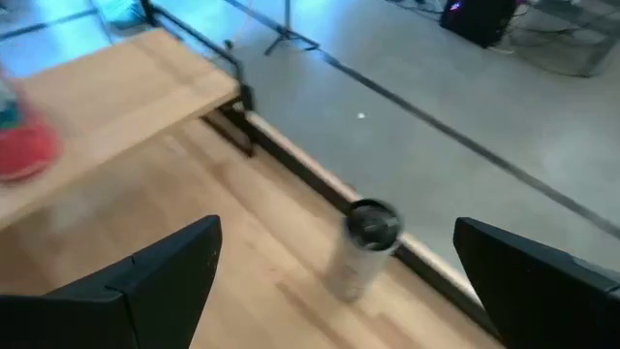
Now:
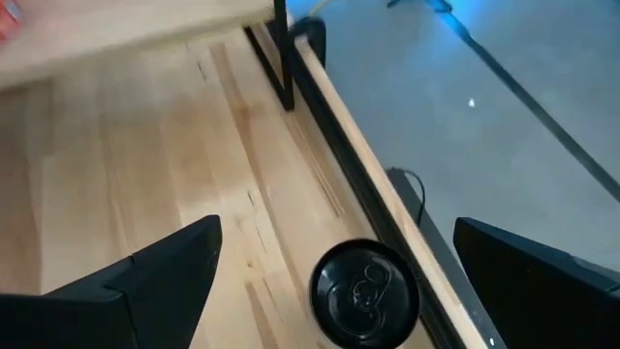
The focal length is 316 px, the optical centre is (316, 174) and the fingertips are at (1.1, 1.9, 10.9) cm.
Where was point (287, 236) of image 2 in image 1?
[289, 242]
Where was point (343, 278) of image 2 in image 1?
[352, 233]
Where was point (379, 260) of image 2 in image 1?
[372, 210]
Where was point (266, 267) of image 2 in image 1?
[285, 267]
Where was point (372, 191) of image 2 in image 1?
[334, 191]
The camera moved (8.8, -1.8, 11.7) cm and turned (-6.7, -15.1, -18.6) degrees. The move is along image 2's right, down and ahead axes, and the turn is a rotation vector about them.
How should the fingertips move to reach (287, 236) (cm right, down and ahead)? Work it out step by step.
In image 1: (289, 242)
Lens distortion: small
Without the rotation = (289, 242) rotated by (6.7, 15.1, 18.6) degrees = (357, 206)
Disparity in x = 357 − 287 = 70 px
Pixels from centre = 357 − 316 = 41 px
Depth = (focal length × move right − pixels from centre × move ahead) / disparity = (316 × 8.8 − 41 × 11.7) / 70 = (2780.8 − 479.7) / 70 = 2301.1 / 70 = 32.9 cm
Right of the camera = (x − centre x) × depth / focal length = (287 − 316) × 32.9 / 316 = -3.0 cm
Down from the camera = (y − centre y) × depth / focal length = (236 − 174) × 32.9 / 316 = 6.5 cm
From the fingertips = (right, down, depth) − fingertips = (-3.0, 6.5, 32.9) − (1.1, 1.9, 10.9) = (-4.1, 4.6, 22.0) cm
Between the fingers? no
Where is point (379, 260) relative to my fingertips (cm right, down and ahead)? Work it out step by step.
In image 1: (372, 210)
Lens distortion: small
Without the rotation = (372, 210) rotated by (6.7, 15.1, 18.6) degrees = (452, 206)
Disparity in x = 452 − 379 = 73 px
Pixels from centre = 452 − 316 = 136 px
Depth = (focal length × move right − pixels from centre × move ahead) / disparity = (316 × 8.8 − 136 × 11.7) / 73 = (2780.8 − 1591.2) / 73 = 1189.6 / 73 = 16.3 cm
Right of the camera = (x − centre x) × depth / focal length = (379 − 316) × 16.3 / 316 = 3.2 cm
Down from the camera = (y − centre y) × depth / focal length = (260 − 174) × 16.3 / 316 = 4.4 cm
From the fingertips = (right, down, depth) − fingertips = (3.2, 4.4, 16.3) − (1.1, 1.9, 10.9) = (2.1, 2.5, 5.4) cm
Between the fingers? no
